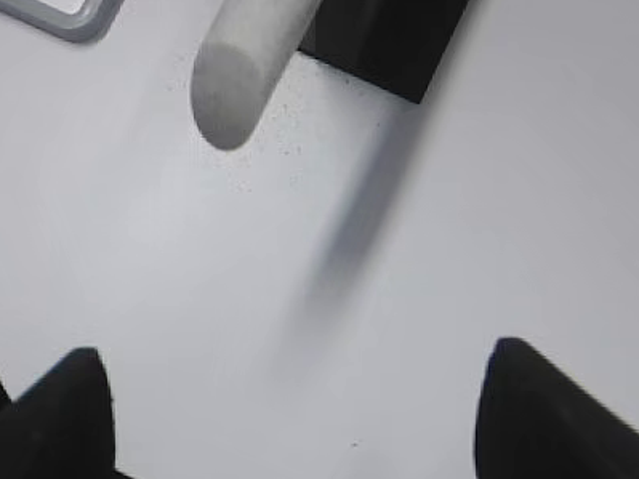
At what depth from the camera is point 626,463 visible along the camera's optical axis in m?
0.09

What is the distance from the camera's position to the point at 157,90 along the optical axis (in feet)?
1.08

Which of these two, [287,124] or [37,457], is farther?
[287,124]

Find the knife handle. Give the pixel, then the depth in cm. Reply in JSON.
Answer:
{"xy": [271, 15], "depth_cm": 18.1}

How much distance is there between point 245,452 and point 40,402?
0.729 feet

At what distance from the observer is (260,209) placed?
0.32 m

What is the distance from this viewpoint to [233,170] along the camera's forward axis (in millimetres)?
325

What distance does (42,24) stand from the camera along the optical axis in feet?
1.07

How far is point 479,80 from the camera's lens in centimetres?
33.0

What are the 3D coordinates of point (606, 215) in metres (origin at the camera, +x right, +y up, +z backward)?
(0.116, 0.010, -0.323)

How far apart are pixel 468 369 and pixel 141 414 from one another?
0.13 metres

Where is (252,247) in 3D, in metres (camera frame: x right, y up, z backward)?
(-0.028, -0.003, -0.320)

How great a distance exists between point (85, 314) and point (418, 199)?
14.3 cm

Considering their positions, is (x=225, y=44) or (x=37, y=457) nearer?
(x=37, y=457)

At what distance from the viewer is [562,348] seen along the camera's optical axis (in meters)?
0.32

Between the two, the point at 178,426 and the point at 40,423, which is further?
the point at 178,426

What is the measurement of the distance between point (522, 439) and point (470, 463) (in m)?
0.22

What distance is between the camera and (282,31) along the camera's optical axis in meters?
0.18
